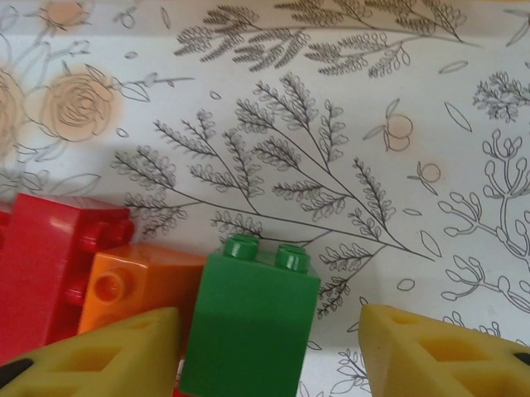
- Align with the red brick seen at <41, 265>: left or right?
- Left.
- Left or right: where is the orange brick seen at <137, 285> relative to the jaws?
- Left.
- Figure out the distance from the fingertips to the green brick seen at <252, 318>. I need it in cm.
- 1.0 cm.
